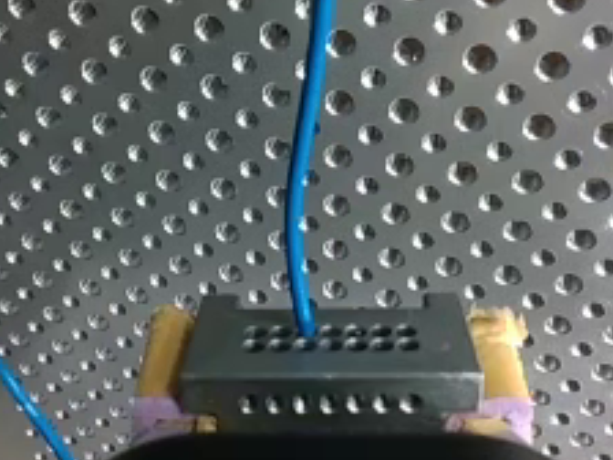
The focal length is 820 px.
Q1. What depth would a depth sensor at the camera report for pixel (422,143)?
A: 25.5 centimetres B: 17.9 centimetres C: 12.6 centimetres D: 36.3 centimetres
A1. A: 25.5 centimetres

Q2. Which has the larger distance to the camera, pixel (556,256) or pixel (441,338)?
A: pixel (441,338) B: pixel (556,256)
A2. B: pixel (556,256)

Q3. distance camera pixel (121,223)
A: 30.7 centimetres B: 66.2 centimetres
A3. A: 30.7 centimetres

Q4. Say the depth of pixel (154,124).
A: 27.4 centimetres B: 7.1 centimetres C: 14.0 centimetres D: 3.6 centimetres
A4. A: 27.4 centimetres

